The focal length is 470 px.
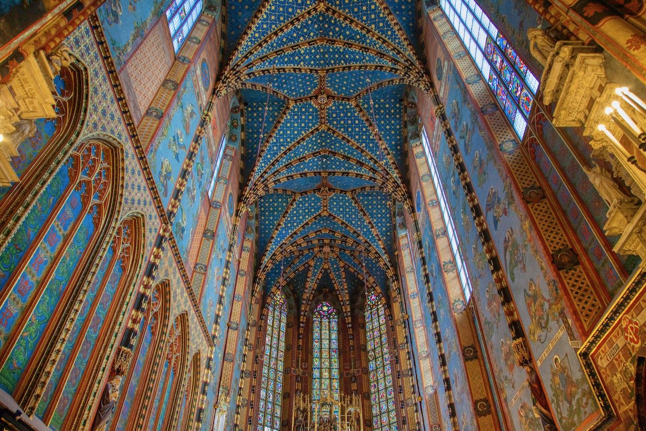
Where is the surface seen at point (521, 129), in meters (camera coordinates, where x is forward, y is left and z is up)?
(9.38, -3.98, 1.73)

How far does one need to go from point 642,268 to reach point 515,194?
137 inches

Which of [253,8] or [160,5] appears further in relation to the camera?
[253,8]

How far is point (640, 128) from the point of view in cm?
475

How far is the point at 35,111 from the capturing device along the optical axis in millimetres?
5516

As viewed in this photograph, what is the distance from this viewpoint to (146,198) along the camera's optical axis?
33.0ft

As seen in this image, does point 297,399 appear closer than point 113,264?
No

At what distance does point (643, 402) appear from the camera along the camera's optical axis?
5.37m

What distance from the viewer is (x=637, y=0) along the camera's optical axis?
554 cm

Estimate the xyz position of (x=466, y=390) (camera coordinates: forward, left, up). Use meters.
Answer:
(12.16, -3.73, -4.56)

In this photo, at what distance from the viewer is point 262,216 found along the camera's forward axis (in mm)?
22484

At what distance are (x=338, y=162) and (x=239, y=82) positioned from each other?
6.29 m

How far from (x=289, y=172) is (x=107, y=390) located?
13457 millimetres

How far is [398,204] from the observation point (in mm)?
22000

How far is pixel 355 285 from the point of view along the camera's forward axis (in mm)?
26672

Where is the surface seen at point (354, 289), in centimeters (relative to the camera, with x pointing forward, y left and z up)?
(2669, -178, -426)

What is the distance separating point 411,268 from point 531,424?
11.4 metres

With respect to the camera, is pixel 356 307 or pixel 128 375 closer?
pixel 128 375

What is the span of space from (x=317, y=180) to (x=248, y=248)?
4514mm

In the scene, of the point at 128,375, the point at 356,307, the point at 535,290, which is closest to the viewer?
the point at 535,290

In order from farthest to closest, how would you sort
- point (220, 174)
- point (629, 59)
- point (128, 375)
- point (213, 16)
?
point (220, 174) → point (213, 16) → point (128, 375) → point (629, 59)

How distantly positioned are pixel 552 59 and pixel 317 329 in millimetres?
21517

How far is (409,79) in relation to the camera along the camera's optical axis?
53.0ft
